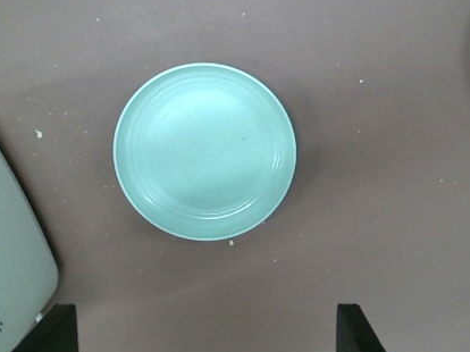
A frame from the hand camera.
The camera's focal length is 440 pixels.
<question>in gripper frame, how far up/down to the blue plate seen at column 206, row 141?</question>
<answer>up: 39 millimeters</answer>
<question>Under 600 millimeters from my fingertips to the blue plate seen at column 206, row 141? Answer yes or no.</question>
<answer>yes</answer>
